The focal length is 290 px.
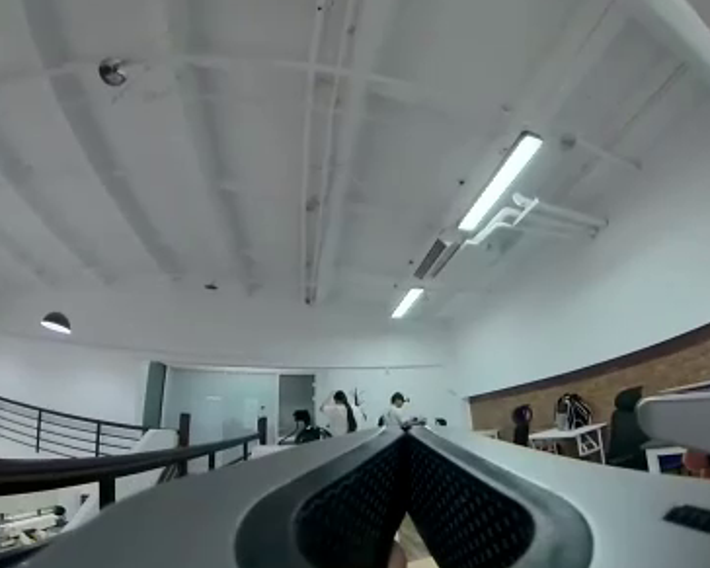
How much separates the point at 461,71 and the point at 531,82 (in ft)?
1.86

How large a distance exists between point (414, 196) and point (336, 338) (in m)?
3.12

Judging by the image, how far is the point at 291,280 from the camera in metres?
4.88

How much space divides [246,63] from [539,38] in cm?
191.8

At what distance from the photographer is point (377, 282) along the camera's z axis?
475.9 centimetres

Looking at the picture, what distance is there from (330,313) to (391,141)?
3589mm

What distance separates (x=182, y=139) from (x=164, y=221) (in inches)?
56.66

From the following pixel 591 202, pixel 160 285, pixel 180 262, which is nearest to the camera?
pixel 591 202

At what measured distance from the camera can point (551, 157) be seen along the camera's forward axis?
2124 mm

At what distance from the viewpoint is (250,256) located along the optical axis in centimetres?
425.0

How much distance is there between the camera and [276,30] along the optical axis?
63.84 inches

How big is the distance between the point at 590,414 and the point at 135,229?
5814mm

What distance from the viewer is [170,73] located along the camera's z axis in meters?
1.76

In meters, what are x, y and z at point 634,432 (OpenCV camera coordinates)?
(1.941, 1.097, 1.387)

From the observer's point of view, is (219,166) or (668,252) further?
(219,166)

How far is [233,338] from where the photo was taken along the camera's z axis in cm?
497.2

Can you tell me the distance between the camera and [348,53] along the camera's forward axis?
1.65 metres

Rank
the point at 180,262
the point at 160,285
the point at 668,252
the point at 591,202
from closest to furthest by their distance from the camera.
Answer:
the point at 668,252, the point at 591,202, the point at 180,262, the point at 160,285

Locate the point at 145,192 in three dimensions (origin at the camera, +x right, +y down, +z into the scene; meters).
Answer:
(-2.397, -1.008, 2.998)

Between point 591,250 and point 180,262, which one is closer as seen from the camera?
point 591,250

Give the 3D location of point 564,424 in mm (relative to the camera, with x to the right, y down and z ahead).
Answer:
(2176, 1538, 2460)

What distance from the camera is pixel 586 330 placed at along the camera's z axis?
8.269 feet
